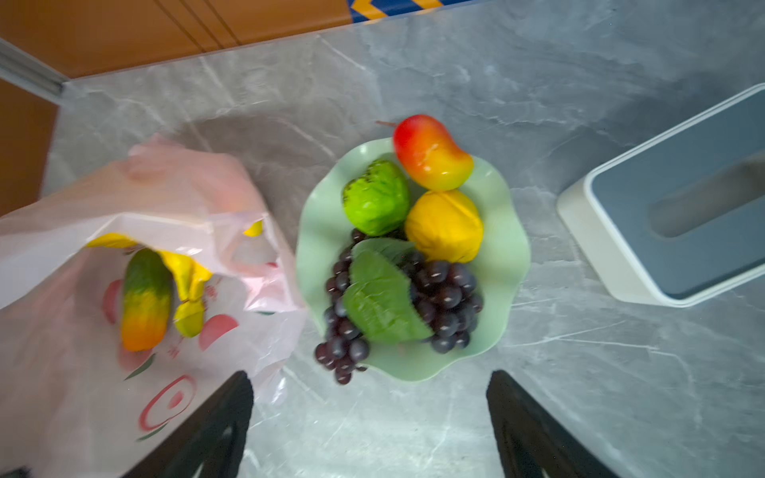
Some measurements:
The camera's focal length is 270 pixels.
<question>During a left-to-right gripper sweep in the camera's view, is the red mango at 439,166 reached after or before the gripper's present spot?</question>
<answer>after</answer>
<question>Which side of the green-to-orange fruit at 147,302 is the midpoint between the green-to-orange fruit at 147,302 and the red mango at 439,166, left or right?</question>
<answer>right</answer>
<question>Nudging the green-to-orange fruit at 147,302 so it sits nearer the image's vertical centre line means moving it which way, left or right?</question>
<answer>right</answer>
